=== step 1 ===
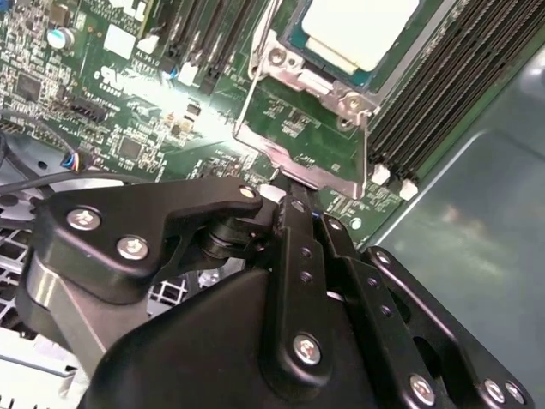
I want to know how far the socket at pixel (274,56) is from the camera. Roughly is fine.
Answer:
about 17 cm
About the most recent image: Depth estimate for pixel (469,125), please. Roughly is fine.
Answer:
about 19 cm
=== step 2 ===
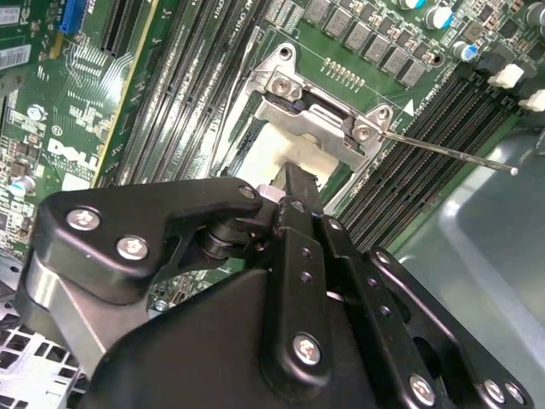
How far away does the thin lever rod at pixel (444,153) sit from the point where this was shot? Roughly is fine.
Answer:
about 18 cm
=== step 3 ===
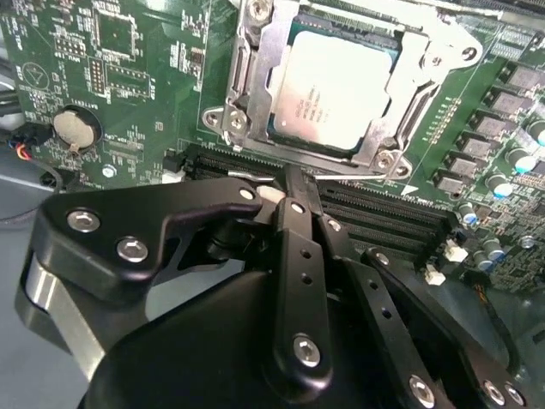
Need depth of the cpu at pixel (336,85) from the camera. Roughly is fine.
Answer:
about 14 cm
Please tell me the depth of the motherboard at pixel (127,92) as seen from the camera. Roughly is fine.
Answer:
about 16 cm
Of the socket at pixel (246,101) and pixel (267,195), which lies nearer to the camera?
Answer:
pixel (267,195)
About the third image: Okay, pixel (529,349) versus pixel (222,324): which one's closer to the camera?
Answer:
pixel (222,324)
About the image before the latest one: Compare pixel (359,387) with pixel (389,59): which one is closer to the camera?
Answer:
pixel (359,387)
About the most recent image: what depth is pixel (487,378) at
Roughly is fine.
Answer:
about 8 cm
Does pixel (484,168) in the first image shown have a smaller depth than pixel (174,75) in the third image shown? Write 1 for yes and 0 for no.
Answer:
0
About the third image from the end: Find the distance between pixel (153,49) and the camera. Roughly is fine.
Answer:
about 15 cm
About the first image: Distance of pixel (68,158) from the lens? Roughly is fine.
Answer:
about 18 cm
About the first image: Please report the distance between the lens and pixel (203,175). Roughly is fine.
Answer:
about 21 cm
